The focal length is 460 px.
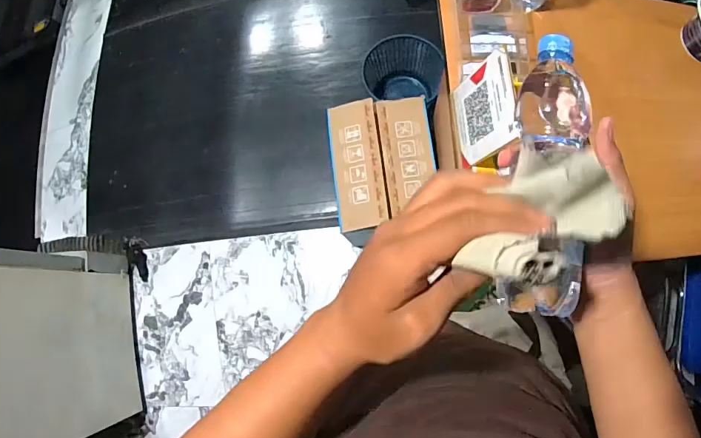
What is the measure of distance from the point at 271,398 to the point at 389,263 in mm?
148

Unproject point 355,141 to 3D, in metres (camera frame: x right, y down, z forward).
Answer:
(0.011, -0.208, 1.221)

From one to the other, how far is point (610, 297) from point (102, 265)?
1.539 m

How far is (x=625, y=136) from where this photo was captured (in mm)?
754

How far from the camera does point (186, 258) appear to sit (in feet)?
5.321

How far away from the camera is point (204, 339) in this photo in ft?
5.113

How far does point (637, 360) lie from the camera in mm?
312

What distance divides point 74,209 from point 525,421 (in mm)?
1984

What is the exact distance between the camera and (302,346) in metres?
0.320

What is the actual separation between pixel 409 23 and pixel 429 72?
33.4 cm

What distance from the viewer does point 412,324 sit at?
259mm

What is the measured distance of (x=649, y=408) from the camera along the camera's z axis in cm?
30.8

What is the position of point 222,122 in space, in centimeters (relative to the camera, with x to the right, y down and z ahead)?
(-50.7, -37.9, 171.1)

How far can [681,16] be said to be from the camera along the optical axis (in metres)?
0.776

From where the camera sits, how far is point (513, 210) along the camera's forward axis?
26.3 centimetres

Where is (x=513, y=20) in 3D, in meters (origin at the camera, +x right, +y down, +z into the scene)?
(0.305, -0.398, 0.794)
